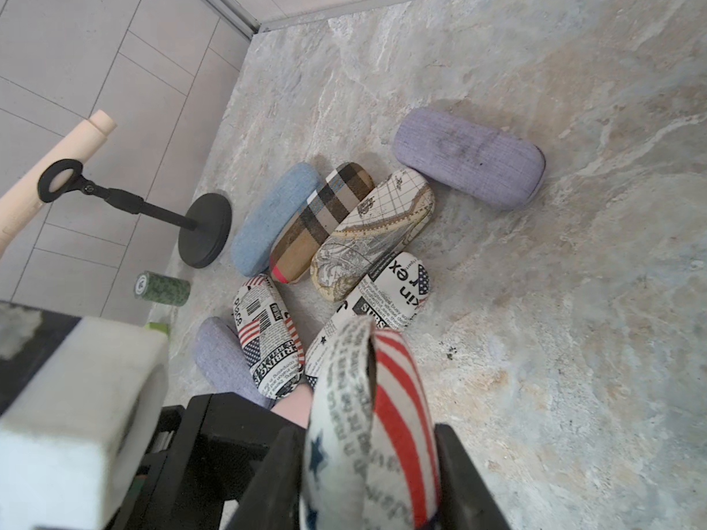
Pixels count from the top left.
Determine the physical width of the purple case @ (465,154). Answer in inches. 2.4 in
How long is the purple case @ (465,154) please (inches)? 6.3 in
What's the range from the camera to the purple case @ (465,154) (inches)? 14.6 in
